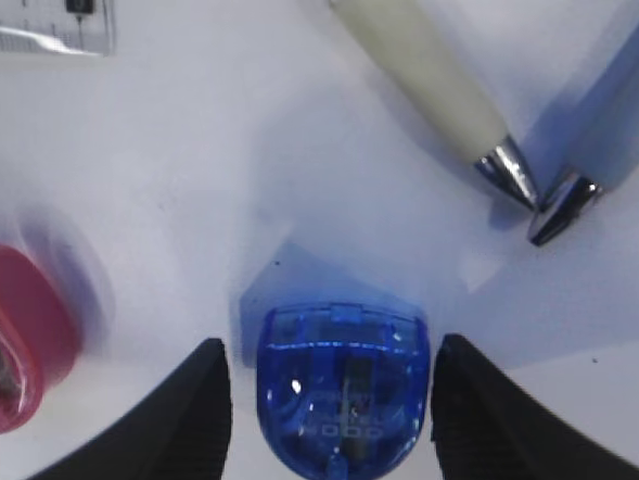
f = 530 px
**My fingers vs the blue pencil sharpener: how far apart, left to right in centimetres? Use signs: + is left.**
-0.3

